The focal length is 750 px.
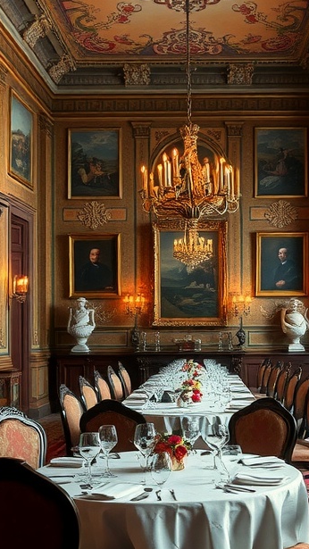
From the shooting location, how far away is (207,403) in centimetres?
704

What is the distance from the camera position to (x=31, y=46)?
11.7m

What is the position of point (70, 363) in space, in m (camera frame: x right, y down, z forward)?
(-1.46, 1.56, 13.13)

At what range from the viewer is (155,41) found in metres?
12.5

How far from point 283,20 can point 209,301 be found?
4889mm

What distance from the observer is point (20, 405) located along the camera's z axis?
11.5 metres

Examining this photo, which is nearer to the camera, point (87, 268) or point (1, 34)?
point (1, 34)

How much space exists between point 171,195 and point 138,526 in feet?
15.3

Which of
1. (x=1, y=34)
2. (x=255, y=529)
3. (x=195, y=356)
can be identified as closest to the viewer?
(x=255, y=529)

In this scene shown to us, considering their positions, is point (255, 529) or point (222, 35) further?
point (222, 35)

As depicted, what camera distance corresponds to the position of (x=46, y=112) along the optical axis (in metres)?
13.2

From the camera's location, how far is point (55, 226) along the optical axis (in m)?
13.6

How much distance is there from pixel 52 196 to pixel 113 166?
49.2 inches

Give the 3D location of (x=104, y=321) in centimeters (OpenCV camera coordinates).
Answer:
(-90, 85, 1344)

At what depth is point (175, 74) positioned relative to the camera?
13.6 metres

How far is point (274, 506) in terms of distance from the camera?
3.36 m

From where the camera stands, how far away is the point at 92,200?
13667mm

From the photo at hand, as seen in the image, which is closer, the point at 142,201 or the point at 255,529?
the point at 255,529

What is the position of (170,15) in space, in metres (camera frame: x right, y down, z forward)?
(0.24, -3.99, 11.46)

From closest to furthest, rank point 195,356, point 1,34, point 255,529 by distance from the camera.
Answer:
1. point 255,529
2. point 1,34
3. point 195,356

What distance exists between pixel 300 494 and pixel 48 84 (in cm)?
1095

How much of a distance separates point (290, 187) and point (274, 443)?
8.90 metres

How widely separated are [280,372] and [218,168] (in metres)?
3.16
